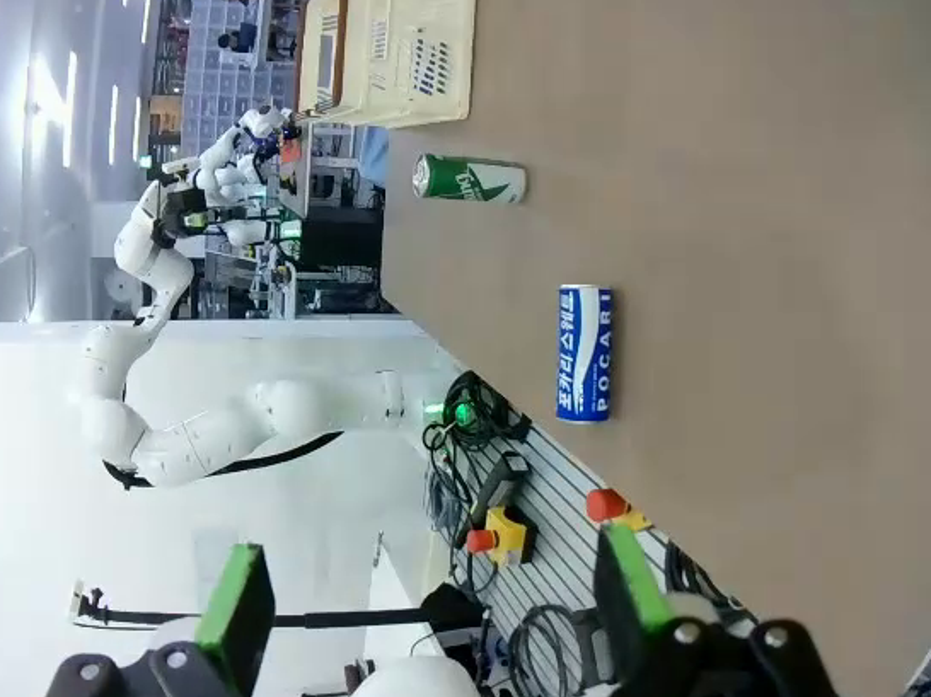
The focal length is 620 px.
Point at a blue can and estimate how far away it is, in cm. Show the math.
Position in the image: (584, 380)
Opposite edges: (583, 422), (587, 285)
Size in pixels = √((587 - 583)² + (422 - 285)²) = 137 px
True size ≈ 13.0 cm
Depth = focal length × true size / size in pixels = 620 × 13.0 / 137 = 58.8 cm
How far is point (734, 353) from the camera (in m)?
0.43
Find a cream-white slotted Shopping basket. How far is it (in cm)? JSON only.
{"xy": [387, 14], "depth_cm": 78.3}
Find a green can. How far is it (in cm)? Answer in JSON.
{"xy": [451, 178], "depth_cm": 70.8}
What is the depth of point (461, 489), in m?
1.19
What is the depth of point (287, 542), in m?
2.11
